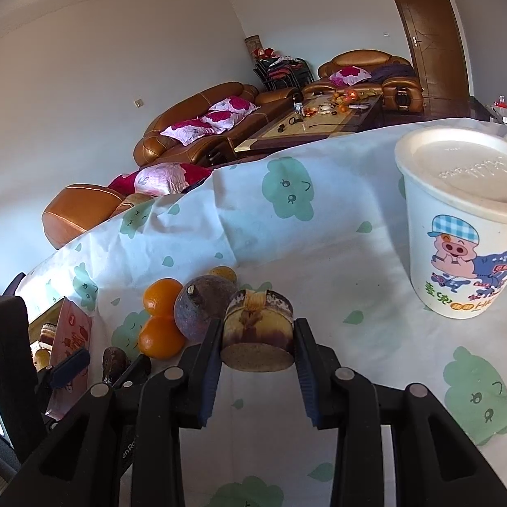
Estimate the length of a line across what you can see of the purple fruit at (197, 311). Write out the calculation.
True size ≈ 4.8 cm
Edge pixels: (185, 336), (216, 276)
Size in pixels = √((216 − 185)² + (336 − 276)²) = 68 px
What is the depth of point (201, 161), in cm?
188.4
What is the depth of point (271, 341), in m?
0.098
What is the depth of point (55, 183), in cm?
171.0
